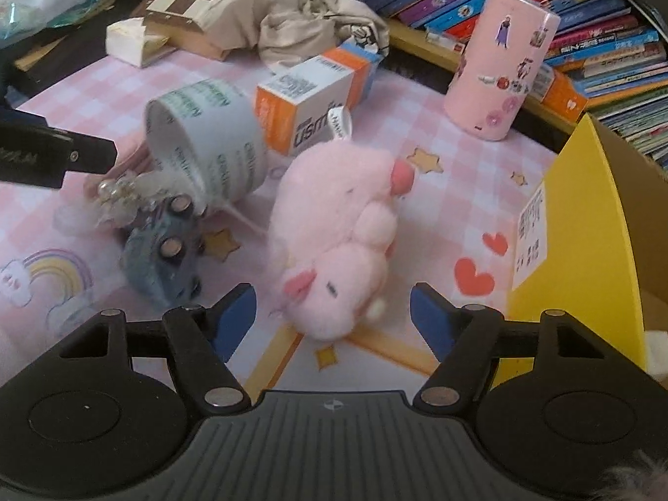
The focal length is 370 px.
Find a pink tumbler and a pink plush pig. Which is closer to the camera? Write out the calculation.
Pink tumbler: pixel (501, 62), depth ≈ 32.6 cm
Pink plush pig: pixel (339, 239), depth ≈ 18.1 cm
Depths: 18.1 < 32.6
Closer: pink plush pig
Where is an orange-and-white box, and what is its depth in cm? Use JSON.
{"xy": [317, 99], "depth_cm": 28.8}
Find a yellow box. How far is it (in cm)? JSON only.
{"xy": [605, 249], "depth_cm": 14.3}
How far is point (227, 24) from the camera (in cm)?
34.6
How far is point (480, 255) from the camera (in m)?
0.269
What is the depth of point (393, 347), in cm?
20.4
